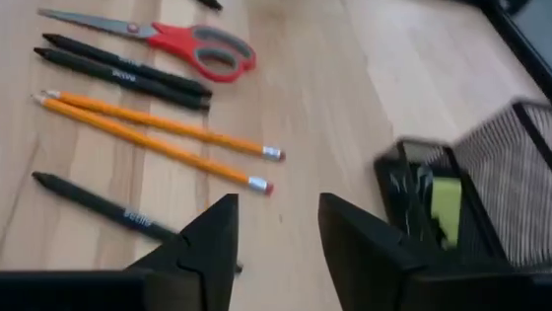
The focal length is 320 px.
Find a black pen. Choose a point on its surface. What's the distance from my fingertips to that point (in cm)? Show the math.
Where the fingertips would meet: pixel (277, 206), depth ≈ 10.9 cm
Black pen: pixel (134, 82), depth ≈ 25.6 cm
Ahead = object depth − fingertip depth = 25.6 − 10.9 = 14.7 cm
Right of the fingertips ≈ -10.1 cm
Down from the fingertips ≈ -7.4 cm
Straight-line distance = √(ahead² + right² + down²) = √(14.7² + (-10.1)² + (-7.4)²) = 19.3 cm
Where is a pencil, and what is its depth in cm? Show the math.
Pixel: (84, 102)
Edge pixels: (44, 92), (284, 156)
Apparent size = √((284 − 44)² + (156 − 92)²) = 248 px
Physical size ≈ 19.0 cm
Distance = focal length × physical size ÷ apparent size = 320 × 19.0 ÷ 248 = 24.5 cm
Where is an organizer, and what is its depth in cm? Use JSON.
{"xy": [503, 160], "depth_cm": 22.8}
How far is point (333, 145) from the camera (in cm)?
28.9
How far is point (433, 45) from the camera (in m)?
0.440
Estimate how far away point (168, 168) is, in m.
0.232
